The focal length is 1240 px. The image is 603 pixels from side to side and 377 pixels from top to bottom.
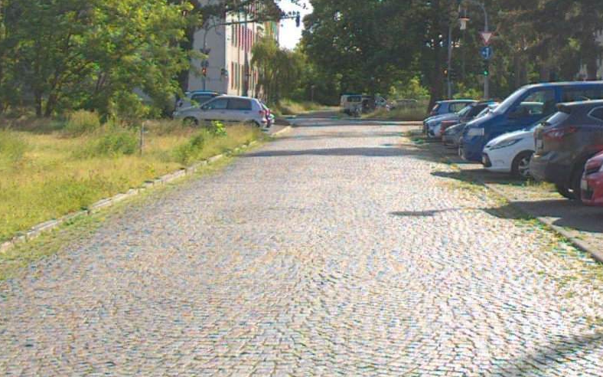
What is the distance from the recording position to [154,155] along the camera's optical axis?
27382 millimetres

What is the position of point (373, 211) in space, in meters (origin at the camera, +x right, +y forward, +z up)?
(0.95, 16.49, -0.30)

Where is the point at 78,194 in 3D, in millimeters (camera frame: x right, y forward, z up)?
(-3053, 17491, -66)

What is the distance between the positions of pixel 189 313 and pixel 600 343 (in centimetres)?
285

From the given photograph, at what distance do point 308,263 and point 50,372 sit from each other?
4334 millimetres

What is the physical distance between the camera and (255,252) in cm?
1218

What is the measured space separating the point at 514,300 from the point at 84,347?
10.7 ft

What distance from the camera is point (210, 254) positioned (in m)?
12.1

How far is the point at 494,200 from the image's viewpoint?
1966 cm

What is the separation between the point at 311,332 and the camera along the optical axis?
7945 millimetres

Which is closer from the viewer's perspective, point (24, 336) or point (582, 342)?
point (582, 342)

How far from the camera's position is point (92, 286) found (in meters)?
10.2

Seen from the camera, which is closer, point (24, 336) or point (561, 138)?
point (24, 336)

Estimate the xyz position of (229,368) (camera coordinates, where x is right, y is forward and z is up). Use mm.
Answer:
(-391, 7060, -952)

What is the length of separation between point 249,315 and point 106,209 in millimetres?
9566

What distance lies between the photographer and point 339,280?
10.2m

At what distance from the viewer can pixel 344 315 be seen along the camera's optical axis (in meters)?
8.55

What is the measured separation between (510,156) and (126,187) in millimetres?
8466

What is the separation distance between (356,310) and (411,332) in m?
0.92

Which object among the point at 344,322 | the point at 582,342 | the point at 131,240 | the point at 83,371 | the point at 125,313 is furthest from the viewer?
the point at 131,240

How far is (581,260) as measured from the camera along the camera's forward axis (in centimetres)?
1215

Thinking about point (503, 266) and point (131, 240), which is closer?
point (503, 266)

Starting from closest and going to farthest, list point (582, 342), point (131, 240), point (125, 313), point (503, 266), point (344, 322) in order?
point (582, 342) < point (344, 322) < point (125, 313) < point (503, 266) < point (131, 240)
